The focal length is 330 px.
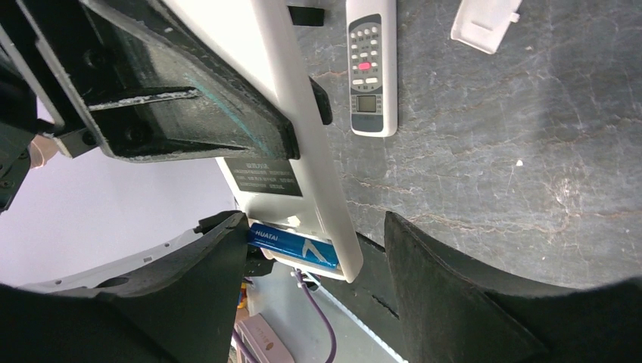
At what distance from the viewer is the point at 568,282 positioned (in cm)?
21.1

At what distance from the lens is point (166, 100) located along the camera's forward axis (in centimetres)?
12.0

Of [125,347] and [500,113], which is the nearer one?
[125,347]

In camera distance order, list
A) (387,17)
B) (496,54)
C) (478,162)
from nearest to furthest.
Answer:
(496,54)
(478,162)
(387,17)

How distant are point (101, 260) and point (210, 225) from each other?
37.9 centimetres

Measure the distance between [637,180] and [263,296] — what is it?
0.67 meters

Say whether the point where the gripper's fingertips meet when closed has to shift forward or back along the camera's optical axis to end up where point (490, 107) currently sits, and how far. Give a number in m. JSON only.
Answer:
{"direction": "forward", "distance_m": 0.081}

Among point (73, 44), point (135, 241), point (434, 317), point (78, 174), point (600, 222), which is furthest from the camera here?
point (135, 241)

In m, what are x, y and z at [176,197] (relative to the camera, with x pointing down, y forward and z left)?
(0.033, 0.688, 0.303)

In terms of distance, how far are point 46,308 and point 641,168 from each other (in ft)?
0.80

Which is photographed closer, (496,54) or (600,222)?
(600,222)

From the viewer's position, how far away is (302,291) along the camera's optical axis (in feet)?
1.80

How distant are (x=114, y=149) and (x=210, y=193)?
0.62 meters

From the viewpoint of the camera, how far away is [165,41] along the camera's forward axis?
9.8cm

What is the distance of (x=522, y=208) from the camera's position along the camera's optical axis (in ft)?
0.74

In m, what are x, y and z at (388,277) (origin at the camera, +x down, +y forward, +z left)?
(0.105, 0.359, -0.075)

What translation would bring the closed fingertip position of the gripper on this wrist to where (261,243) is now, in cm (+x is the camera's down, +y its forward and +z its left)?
(1.1, 0.1, 2.5)

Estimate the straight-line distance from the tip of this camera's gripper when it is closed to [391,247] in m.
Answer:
0.04

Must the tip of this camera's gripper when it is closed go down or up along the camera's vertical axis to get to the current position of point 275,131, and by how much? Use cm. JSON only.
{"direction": "up", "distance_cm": 3.3}

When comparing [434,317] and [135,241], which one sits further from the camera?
[135,241]

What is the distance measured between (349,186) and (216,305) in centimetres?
29.5

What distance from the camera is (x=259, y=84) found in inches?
4.00

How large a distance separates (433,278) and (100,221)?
0.69 metres

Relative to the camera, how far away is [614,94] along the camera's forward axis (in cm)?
17.4

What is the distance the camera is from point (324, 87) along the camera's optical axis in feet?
1.27

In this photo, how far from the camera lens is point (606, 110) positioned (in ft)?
0.58

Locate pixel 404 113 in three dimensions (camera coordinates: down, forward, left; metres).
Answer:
(-0.062, 0.296, -0.077)
